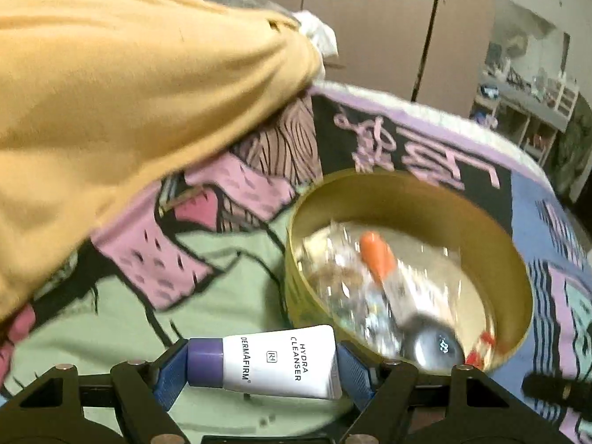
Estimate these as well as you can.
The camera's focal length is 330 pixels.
### If this photo were mirrored left-to-right, would the cleanser tube appear on the left or right of the orange-capped bottle at (375, 254)? Format: JSON
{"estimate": "right"}

### Going sideways from the left border of the picture to the orange-capped bottle at (375, 254), would the path cross the cleanser tube's horizontal position? Format: JSON
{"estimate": "yes"}

### If the cleanser tube were picked up and set down right beside the orange-capped bottle at (375, 254), would it have moved mostly away from the camera or toward the camera? Format: JSON
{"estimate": "away from the camera"}

### Turn the image a quarter turn anticlockwise: which of the cleanser tube or the orange-capped bottle at (375, 254) is then nearer the left-hand edge? Format: JSON
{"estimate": "the orange-capped bottle"}

### If a fog effect that thickens with distance were added to this image, which of the orange-capped bottle at (375, 254) or the cleanser tube would look more washed out? Format: JSON
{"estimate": "the orange-capped bottle"}

